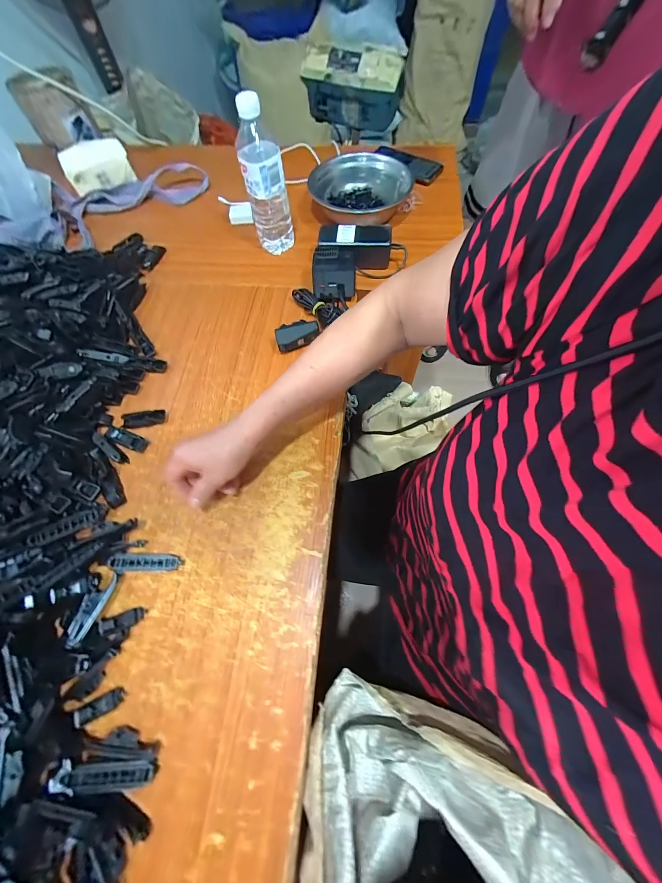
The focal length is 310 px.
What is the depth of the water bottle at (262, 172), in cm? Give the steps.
Opposite edges: (242, 90), (283, 252)
Actual span ≈ 28.5 cm
Span in the image = √((283 − 242)² + (252 − 90)²) = 167 px
Depth = focal length × actual span / span in the image = 310 × 28.5 / 167 = 52.9 cm
